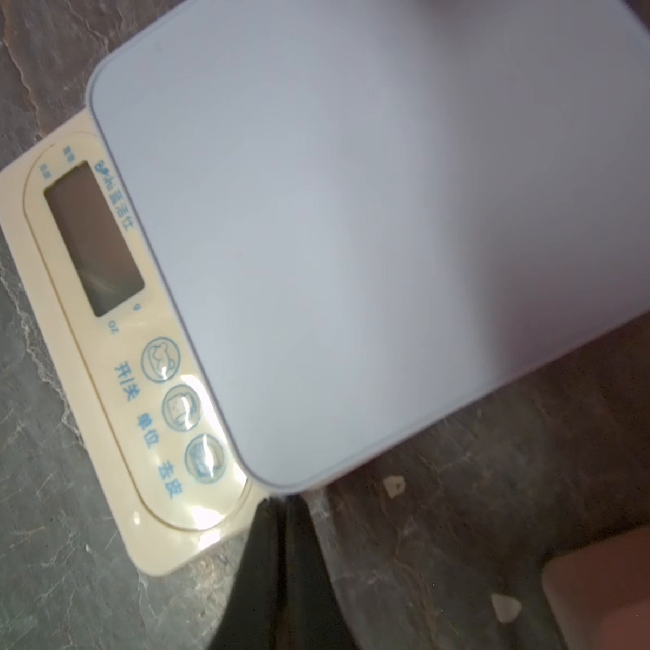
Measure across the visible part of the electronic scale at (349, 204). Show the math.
Physical span ≈ 18.3 cm
Opposite edges: (50, 354), (646, 32)
Apparent span = √((646 − 50)² + (354 − 32)²) = 677 px
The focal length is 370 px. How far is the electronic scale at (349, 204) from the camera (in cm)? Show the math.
Distance = focal length × physical span / apparent span = 370 × 18.3 / 677 = 10.0 cm
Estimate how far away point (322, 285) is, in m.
0.10
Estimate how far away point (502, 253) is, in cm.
8.9
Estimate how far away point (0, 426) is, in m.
0.14
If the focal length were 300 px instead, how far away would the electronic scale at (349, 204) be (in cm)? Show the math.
Distance = focal length × physical span / apparent span = 300 × 18.3 / 677 = 8.1 cm
